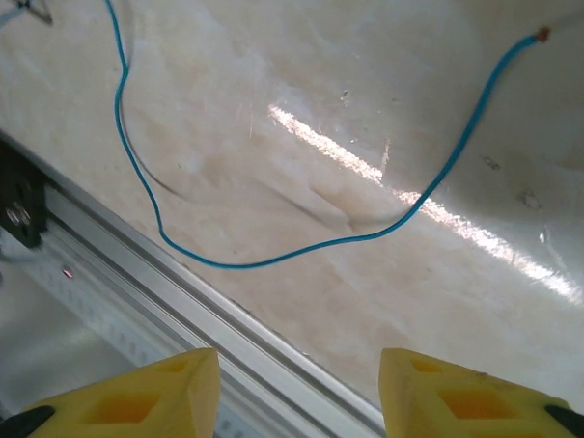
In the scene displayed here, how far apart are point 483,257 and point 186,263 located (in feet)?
0.48

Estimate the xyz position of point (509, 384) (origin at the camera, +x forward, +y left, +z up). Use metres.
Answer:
(0.070, -0.041, -0.031)

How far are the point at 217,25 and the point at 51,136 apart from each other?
0.14 meters

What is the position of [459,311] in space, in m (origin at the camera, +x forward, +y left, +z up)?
(0.139, -0.062, -0.034)

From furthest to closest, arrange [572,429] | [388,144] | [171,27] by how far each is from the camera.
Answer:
[171,27] > [388,144] > [572,429]

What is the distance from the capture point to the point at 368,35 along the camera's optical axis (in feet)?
0.38

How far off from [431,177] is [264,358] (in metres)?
0.14

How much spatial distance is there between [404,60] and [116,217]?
179mm

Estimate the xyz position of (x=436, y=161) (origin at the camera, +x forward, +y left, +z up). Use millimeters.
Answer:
(121, -46, 18)

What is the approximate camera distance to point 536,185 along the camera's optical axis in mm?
110

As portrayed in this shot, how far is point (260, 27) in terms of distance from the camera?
0.431 ft

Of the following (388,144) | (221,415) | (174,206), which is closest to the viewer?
(388,144)

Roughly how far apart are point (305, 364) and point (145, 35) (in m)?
0.17

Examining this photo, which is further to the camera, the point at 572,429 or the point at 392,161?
the point at 392,161

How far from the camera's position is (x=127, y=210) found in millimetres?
212

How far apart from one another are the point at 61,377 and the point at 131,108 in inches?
11.46

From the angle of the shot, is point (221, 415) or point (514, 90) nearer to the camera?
point (514, 90)

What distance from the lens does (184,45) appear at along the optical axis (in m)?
0.15

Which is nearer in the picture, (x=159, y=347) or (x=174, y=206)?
(x=174, y=206)

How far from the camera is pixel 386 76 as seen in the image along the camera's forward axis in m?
0.12

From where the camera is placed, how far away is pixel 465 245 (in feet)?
0.42

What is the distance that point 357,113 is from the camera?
0.13 m

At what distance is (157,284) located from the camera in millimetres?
229
